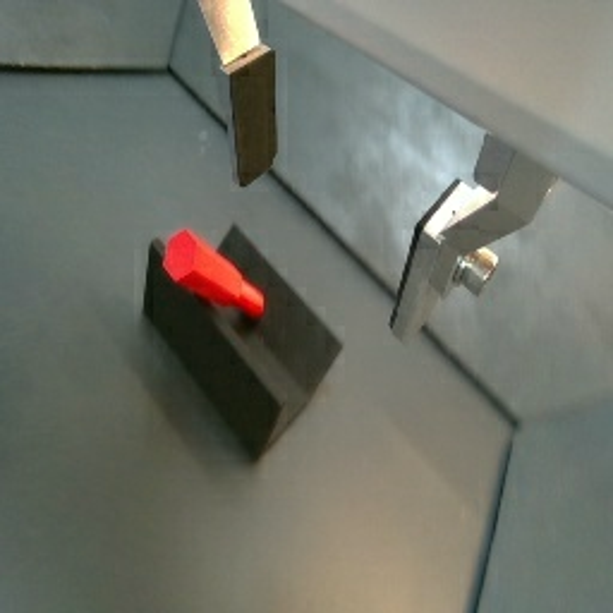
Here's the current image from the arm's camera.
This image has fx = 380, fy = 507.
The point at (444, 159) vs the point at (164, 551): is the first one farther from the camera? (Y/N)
Y.
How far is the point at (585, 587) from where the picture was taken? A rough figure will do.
23 centimetres.
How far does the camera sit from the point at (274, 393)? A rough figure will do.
The point at (274, 393) sits about 21 centimetres away.
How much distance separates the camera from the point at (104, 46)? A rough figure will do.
Close to 45 centimetres.
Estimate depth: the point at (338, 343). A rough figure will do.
I'd say 28 centimetres.
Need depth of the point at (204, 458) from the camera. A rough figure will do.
Around 23 centimetres.
